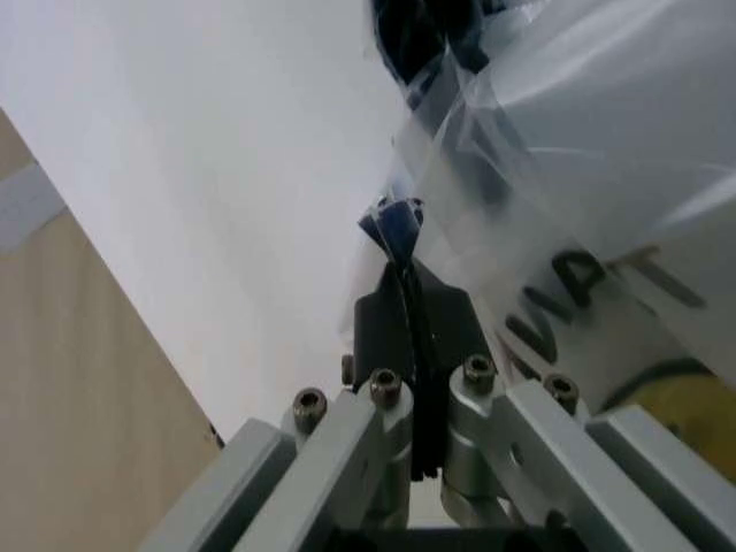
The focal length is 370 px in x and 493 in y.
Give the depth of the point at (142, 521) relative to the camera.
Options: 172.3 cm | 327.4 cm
172.3 cm

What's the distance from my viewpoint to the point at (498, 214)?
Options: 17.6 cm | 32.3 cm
17.6 cm

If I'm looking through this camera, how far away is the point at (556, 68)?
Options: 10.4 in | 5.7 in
5.7 in

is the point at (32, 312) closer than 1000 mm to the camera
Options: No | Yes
No

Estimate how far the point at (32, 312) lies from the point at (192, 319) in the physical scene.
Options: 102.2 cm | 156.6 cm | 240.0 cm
156.6 cm

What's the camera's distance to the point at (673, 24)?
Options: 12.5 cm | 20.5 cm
12.5 cm

